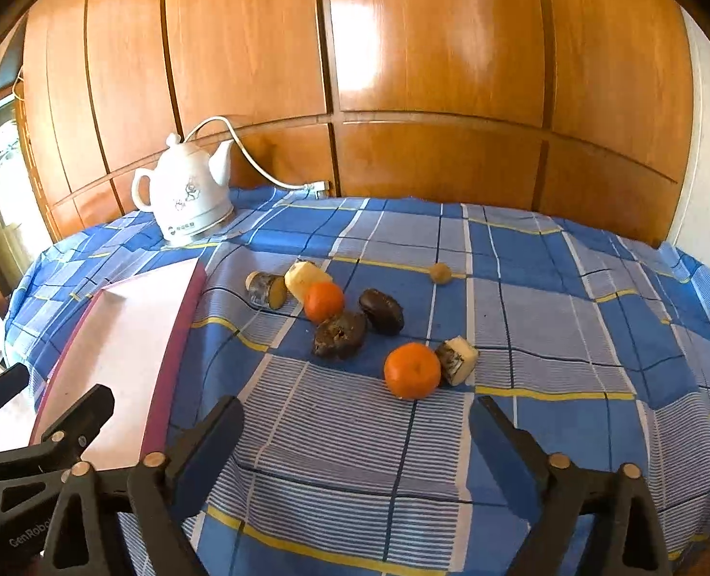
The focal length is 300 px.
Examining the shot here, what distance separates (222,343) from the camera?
9.43 inches

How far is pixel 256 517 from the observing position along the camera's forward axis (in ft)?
0.439

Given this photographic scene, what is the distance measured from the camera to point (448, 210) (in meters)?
0.465

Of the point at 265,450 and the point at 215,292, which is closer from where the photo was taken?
the point at 265,450

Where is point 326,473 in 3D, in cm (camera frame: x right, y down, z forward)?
(-1.8, 11.5, 15.8)

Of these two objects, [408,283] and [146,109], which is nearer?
[408,283]

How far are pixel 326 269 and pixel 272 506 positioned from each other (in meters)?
0.265

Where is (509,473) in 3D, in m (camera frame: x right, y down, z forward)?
(0.046, 0.054, 0.066)

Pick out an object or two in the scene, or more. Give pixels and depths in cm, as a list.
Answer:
- small round fruit (440, 273): 31.6 cm

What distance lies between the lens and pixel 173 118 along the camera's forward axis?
52.3cm

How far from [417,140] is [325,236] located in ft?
0.829

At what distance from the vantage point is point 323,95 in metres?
0.457

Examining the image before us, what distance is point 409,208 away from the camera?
1.579 feet

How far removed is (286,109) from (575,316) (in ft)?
1.886

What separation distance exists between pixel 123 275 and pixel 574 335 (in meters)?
0.658

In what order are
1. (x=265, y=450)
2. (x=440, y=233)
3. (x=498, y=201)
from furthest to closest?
(x=498, y=201) > (x=440, y=233) > (x=265, y=450)

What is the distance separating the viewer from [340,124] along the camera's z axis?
494 millimetres

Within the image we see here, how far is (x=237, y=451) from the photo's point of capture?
172 mm
